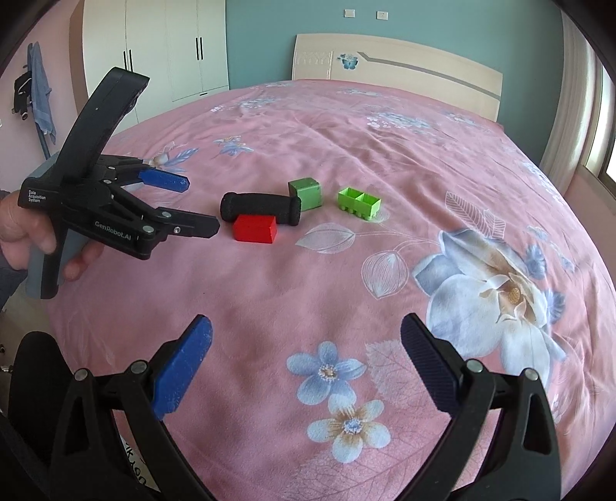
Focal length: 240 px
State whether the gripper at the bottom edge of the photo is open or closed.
Open.
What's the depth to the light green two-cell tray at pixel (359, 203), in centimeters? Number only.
24.5
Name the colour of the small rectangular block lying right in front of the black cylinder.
Red.
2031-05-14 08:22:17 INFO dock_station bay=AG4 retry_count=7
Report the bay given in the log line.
The bay in the log line is AG4.
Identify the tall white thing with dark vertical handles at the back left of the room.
It is a white wardrobe or cupboard.
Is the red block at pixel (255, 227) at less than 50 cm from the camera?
Yes
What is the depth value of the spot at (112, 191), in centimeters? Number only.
11.8
